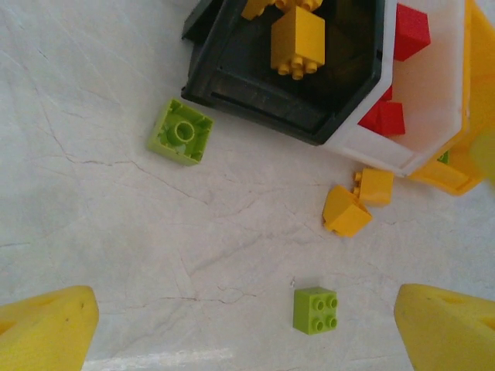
1. How should I move, left or right, to get my gripper in line with the green brick located at column 181, row 131?
To center on the green brick located at column 181, row 131, the arm must translate left.
2. how far do the fingers have to go forward to get to the white container located at column 428, row 79
Roughly is fine.
The white container located at column 428, row 79 lies ahead of the gripper tips, along the gripper axis, by 0.24 meters.
3. How long is a straight line from the fingertips to the red lego located at column 413, row 38? Roughly is fine.
The distance from the fingertips to the red lego located at column 413, row 38 is 0.30 meters.
4. For the fingers to point straight at the white container located at column 428, row 79, how much horizontal and vertical travel is needed? Roughly is fine.
The in-plane displacement between the gripper axis and the white container located at column 428, row 79 amounts to 0.18 meters to the right and 0.04 meters up.
5. Compute the distance along the gripper's forward axis from the finger tips to the green brick located at column 181, row 131. Roughly is fine.
Along the gripper's pointing direction, the green brick located at column 181, row 131 lies ahead of the fingertips by 0.13 meters.
